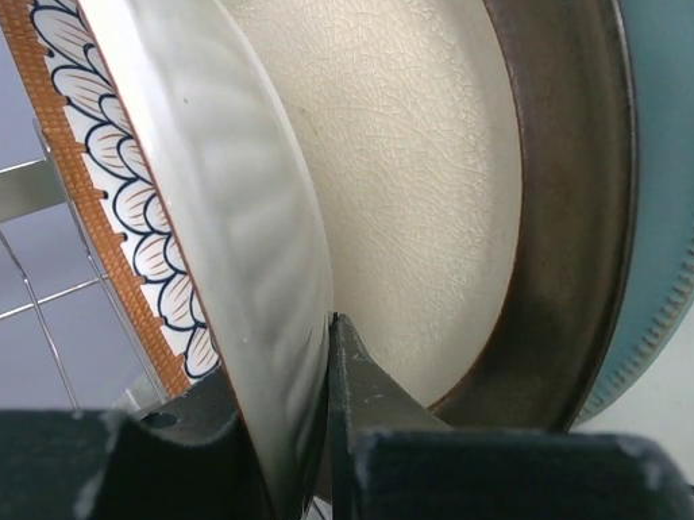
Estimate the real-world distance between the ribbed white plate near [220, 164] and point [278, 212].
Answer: about 0.9 inches
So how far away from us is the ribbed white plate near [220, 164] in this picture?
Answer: about 3.0 inches
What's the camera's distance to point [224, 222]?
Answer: about 2.9 inches
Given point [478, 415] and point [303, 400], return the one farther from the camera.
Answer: point [478, 415]
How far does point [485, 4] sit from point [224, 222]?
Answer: about 2.8 inches
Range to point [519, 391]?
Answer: about 4.6 inches
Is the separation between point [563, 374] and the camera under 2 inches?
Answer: no
